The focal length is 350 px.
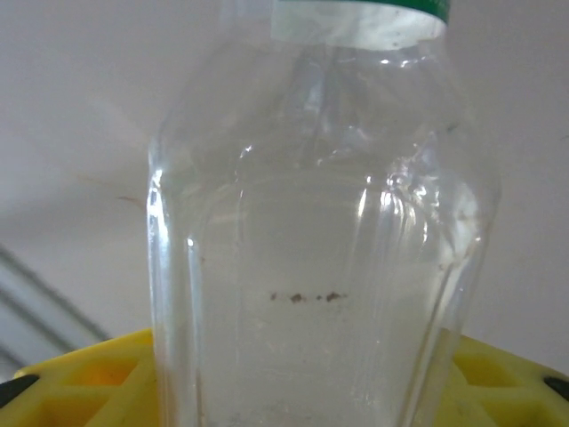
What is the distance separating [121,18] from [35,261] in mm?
118

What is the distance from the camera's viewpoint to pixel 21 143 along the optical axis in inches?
5.90

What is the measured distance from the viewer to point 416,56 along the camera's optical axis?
0.13 m

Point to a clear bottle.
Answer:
(320, 222)

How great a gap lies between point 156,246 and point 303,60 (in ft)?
0.33

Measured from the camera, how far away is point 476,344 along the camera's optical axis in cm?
7.6

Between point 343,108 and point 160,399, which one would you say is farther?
point 343,108

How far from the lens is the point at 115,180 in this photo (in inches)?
5.96

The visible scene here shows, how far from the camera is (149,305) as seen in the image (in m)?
0.17

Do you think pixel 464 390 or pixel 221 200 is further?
pixel 221 200

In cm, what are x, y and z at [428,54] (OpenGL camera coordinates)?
(5.3, 5.8, -12.6)

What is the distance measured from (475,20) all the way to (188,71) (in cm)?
10.8

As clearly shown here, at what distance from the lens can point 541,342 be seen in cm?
15.8

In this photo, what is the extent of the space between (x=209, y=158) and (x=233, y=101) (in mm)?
25

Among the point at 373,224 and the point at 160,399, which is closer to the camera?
the point at 160,399

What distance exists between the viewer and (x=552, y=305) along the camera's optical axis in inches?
6.00

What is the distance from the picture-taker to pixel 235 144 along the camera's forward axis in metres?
0.14

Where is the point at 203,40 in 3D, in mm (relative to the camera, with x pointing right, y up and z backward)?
(-31, 66, -133)
